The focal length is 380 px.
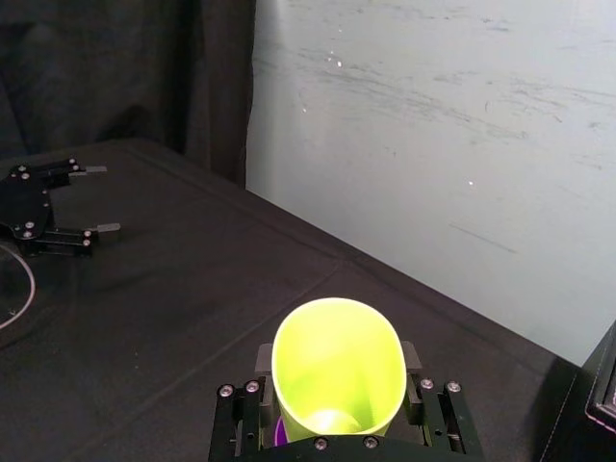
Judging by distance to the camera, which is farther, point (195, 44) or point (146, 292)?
point (195, 44)

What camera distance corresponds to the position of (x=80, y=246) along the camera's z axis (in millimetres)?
320

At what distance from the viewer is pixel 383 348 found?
167mm

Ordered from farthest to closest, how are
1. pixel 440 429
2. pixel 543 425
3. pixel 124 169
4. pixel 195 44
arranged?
pixel 195 44 > pixel 124 169 > pixel 543 425 > pixel 440 429

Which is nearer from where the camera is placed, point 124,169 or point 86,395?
point 86,395

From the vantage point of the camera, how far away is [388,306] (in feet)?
1.413

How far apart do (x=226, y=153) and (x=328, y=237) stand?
402 millimetres

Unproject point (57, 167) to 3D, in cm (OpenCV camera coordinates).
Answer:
(-24.5, -6.7, 36.1)

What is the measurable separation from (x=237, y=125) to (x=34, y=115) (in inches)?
14.52

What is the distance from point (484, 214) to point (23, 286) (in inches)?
25.88

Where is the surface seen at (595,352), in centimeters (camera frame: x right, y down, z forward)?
(24.0, 9.8, 31.8)

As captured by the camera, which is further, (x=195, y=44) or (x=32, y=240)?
(x=195, y=44)

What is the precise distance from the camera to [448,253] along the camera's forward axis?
0.717 m

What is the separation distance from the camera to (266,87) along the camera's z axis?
0.897 meters

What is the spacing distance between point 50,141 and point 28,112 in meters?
0.061

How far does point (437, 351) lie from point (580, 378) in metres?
0.119

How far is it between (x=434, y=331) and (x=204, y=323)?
24.1 centimetres

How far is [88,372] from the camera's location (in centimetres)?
32.8

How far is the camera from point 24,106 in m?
0.672

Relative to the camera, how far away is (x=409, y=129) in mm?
685

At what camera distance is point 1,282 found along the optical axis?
0.409 meters

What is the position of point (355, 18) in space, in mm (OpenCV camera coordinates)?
(79, -396, 682)

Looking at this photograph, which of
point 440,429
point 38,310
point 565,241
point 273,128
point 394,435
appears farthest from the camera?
point 273,128
